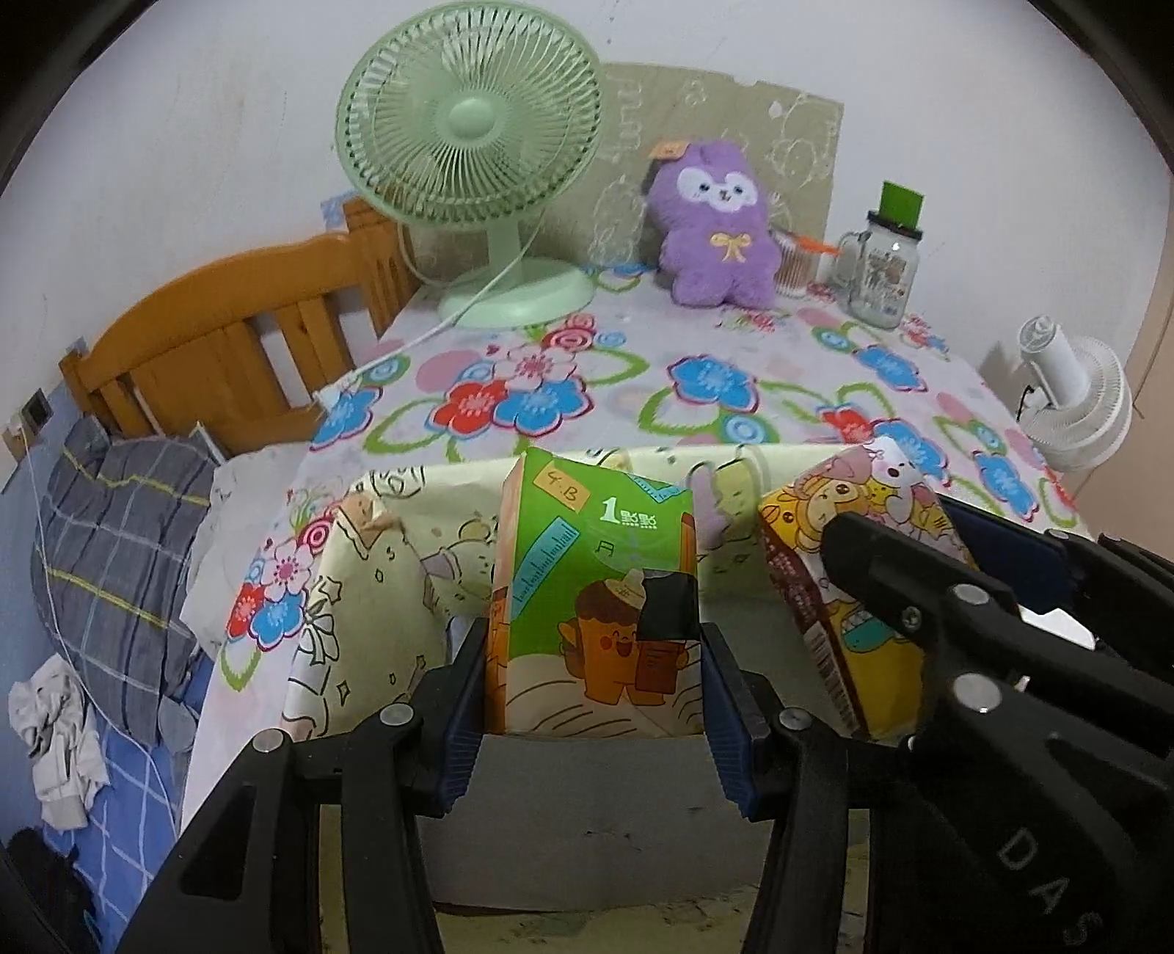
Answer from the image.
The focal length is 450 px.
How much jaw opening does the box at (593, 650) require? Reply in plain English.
The width of the box at (593, 650) is 5.0 cm.
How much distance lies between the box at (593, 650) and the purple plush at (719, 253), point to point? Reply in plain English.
Between the box at (593, 650) and the purple plush at (719, 253), the distance is 44.4 cm.
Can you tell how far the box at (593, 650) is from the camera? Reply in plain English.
Looking through the camera, the box at (593, 650) is about 9.5 cm away.
